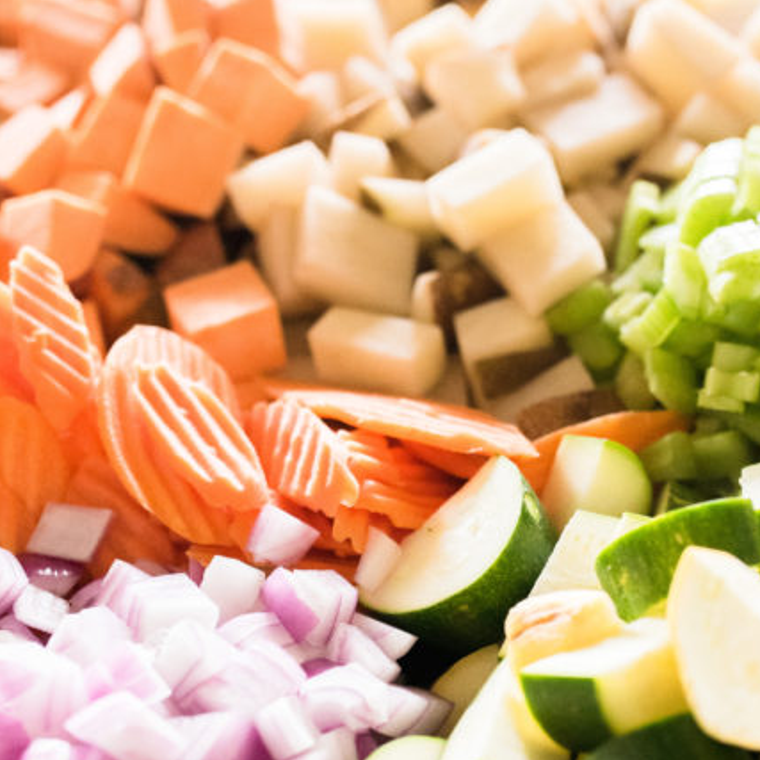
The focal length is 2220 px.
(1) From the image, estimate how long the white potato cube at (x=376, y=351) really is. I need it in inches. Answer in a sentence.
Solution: The estimated length of the white potato cube at (x=376, y=351) is 1.2 inches.
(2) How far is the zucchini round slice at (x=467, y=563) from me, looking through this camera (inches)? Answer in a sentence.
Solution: The zucchini round slice at (x=467, y=563) appears at a camera distance of 17.8 inches.
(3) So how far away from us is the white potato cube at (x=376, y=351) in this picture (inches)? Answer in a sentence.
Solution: The white potato cube at (x=376, y=351) sits 20.0 inches from the camera.
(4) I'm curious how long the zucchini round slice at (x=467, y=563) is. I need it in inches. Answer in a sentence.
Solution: The longest measurement of the zucchini round slice at (x=467, y=563) is around 1.5 inches.
